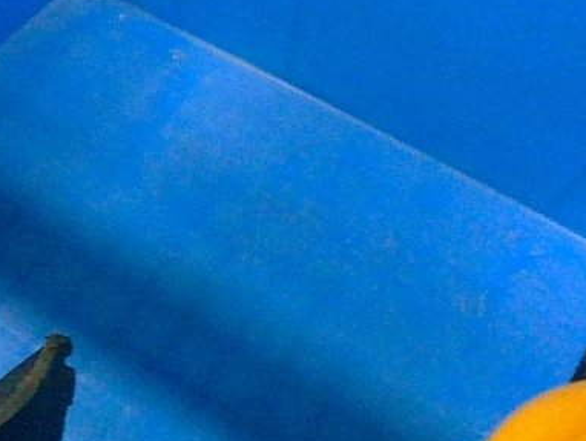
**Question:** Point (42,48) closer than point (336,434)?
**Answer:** No

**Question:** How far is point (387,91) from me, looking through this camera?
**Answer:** Roughly 279 millimeters

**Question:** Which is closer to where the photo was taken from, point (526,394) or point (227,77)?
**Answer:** Point (526,394)

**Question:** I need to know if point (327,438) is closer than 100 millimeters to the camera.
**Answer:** No

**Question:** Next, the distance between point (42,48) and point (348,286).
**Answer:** Roughly 194 millimeters

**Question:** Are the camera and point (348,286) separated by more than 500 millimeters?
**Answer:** No

